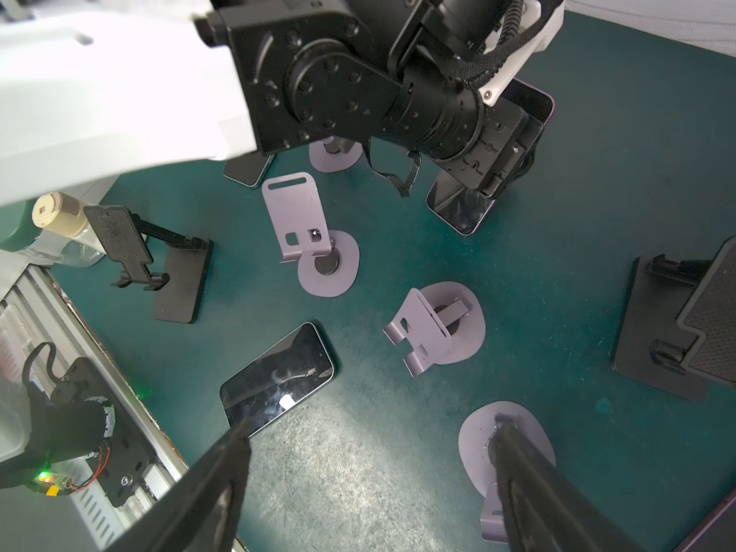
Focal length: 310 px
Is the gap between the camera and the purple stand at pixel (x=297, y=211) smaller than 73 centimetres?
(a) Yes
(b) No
(a)
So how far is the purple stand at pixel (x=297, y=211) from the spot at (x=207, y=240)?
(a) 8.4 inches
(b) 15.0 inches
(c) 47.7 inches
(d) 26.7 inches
(a)
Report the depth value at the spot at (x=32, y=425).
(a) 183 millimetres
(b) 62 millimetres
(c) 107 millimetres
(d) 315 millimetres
(d)
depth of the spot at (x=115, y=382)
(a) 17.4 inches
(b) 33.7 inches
(a)
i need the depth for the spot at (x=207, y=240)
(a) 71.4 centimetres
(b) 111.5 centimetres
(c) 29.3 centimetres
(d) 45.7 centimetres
(d)
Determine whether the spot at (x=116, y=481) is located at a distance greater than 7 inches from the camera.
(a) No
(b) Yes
(b)
